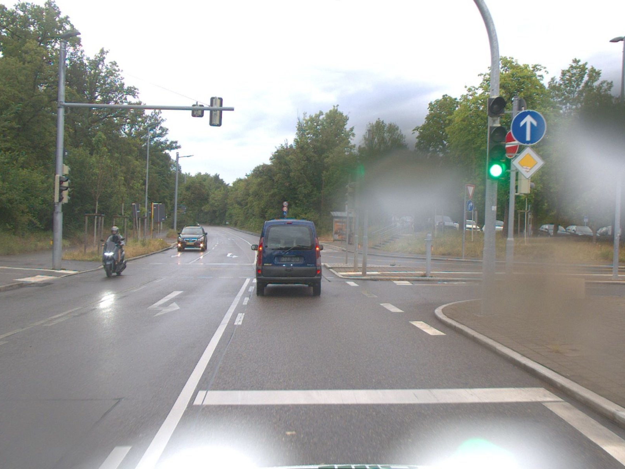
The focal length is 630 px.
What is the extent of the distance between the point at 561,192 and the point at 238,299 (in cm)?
3317

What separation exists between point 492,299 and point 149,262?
62.3 feet

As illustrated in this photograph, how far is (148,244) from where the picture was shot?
36.5 metres

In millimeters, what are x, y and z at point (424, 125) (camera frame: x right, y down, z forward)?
(8747, -8108, 48901)

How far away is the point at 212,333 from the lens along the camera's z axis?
31.9 ft

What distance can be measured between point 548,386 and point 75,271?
19676 millimetres

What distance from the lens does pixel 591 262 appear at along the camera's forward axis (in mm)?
28792

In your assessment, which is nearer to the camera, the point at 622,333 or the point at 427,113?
the point at 622,333

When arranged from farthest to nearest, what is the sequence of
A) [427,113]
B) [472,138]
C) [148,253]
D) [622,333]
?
[427,113], [472,138], [148,253], [622,333]

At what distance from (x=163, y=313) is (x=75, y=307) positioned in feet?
7.38

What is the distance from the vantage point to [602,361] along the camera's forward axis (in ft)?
22.4

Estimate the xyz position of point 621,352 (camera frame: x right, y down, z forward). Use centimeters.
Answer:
(363, 132, 729)

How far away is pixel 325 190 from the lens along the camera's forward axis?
7424cm

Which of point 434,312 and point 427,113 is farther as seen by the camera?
point 427,113

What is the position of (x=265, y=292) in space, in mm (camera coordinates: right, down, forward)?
(-1110, 1306, 14847)

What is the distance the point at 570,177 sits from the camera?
41580 millimetres

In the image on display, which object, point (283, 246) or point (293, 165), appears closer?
point (283, 246)

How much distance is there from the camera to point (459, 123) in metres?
40.6

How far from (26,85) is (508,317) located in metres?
46.1

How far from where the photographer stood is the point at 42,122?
48.5 m

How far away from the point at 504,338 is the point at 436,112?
42.5 meters

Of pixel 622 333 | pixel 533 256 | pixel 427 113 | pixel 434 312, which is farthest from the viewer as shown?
pixel 427 113

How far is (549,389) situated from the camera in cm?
613
